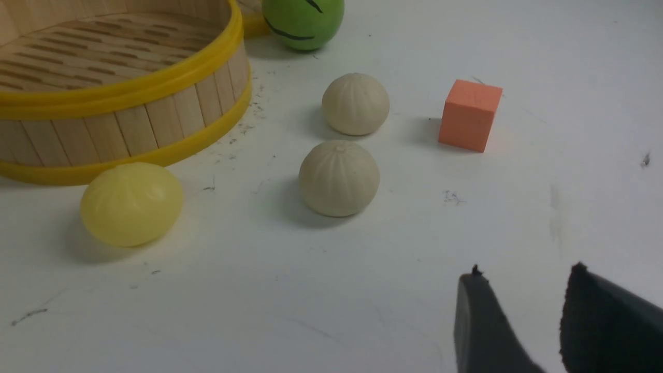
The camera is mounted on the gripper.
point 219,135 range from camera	35.4 cm.
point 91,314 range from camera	24.3 cm.
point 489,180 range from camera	31.7 cm.
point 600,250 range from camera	27.1 cm.
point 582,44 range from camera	46.2 cm.
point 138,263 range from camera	26.7 cm.
